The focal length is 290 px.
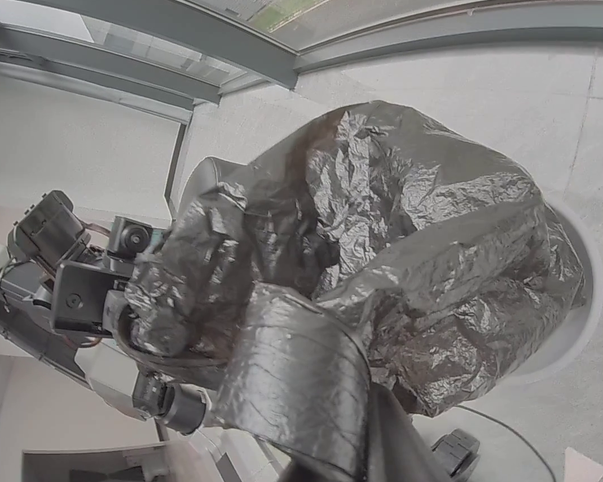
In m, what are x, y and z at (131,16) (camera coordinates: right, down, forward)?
(-0.657, -0.794, 0.845)

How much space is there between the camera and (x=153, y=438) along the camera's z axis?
4.54m

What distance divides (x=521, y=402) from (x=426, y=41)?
0.85m

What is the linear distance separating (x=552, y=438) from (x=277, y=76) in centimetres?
150.0

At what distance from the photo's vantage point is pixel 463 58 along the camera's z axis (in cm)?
55.6

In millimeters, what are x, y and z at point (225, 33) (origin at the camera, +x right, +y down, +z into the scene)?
(-334, -819, 1025)

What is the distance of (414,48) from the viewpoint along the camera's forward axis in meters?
0.68

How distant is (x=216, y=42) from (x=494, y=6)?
1002 mm

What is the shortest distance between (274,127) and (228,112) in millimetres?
955

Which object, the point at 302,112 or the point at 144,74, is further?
the point at 144,74

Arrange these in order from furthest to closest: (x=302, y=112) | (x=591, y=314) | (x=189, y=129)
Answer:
(x=189, y=129)
(x=302, y=112)
(x=591, y=314)

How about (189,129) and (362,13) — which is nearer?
(362,13)

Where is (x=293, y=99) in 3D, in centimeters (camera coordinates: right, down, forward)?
(-5.1, -63.6, 125.4)

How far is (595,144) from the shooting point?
32.5 cm

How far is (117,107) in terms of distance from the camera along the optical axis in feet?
10.37

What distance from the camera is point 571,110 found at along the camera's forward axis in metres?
0.36

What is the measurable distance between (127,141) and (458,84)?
3.86m

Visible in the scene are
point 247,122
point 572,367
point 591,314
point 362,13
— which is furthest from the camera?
point 247,122

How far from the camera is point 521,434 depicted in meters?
0.39

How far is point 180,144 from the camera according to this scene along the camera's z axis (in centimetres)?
369.5

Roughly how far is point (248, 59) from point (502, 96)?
1020 mm

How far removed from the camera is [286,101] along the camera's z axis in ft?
4.30

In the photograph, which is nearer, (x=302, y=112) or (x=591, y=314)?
(x=591, y=314)
